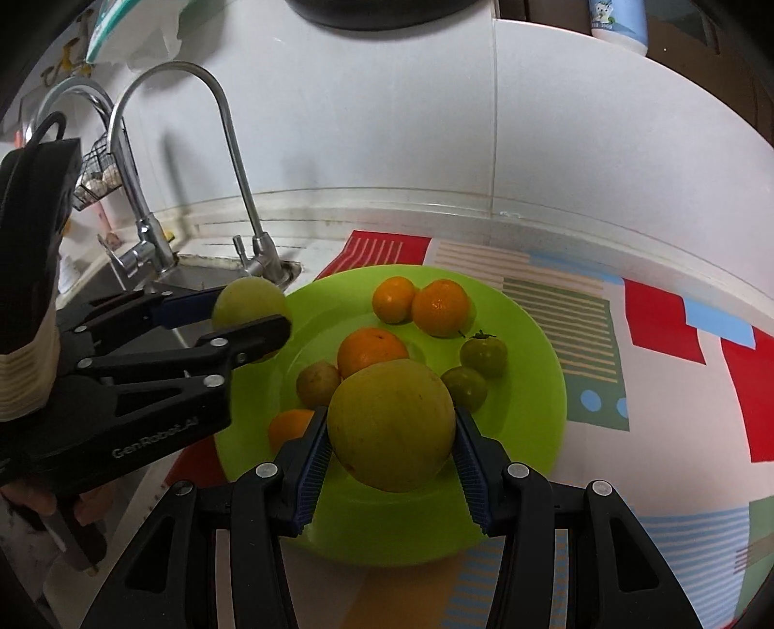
- Give the position of the curved metal faucet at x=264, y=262 in the camera frame (x forward, y left, z up), in cm.
= [28.5, 13.2, 7.3]
